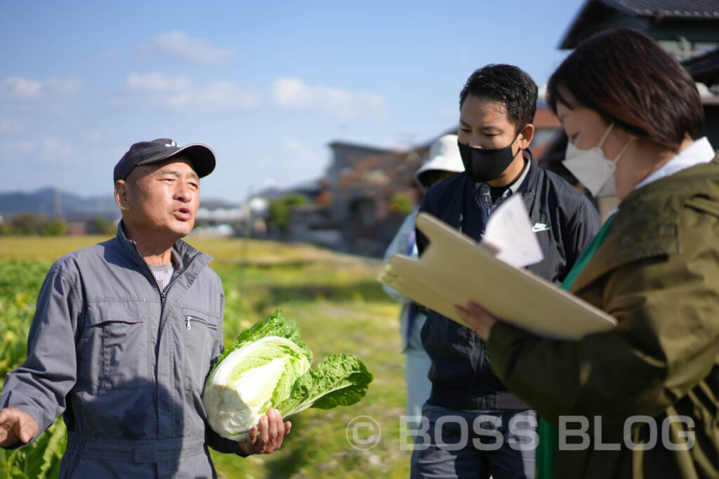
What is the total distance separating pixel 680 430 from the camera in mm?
1493

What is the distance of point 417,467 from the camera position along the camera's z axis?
2723 millimetres

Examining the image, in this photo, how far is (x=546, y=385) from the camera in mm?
1487

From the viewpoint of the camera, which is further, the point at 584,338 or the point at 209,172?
the point at 209,172

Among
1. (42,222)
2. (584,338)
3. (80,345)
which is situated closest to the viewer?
(584,338)

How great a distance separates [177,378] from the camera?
2416 millimetres

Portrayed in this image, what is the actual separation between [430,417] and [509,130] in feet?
4.65

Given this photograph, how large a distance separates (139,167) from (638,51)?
6.38 feet

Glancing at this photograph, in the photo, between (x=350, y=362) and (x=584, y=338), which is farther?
(x=350, y=362)

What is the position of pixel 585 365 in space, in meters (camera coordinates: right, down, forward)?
(0.56, 0.31, 1.43)

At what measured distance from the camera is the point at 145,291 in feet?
8.04

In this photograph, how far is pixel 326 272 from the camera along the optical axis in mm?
24891

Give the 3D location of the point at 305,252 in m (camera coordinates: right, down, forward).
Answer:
(-3.30, 0.78, 35.94)

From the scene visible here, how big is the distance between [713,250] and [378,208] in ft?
130

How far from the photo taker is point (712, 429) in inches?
58.3

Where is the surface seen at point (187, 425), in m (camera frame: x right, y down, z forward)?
(-0.71, 0.77, 2.42)

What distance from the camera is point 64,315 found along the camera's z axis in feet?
7.45

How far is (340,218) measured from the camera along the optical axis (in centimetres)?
5688

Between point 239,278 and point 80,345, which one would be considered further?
point 239,278

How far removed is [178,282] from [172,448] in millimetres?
680

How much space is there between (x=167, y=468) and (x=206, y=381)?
364mm

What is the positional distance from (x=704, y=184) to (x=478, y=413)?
5.04ft

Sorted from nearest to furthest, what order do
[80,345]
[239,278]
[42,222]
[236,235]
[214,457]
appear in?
1. [80,345]
2. [214,457]
3. [42,222]
4. [239,278]
5. [236,235]
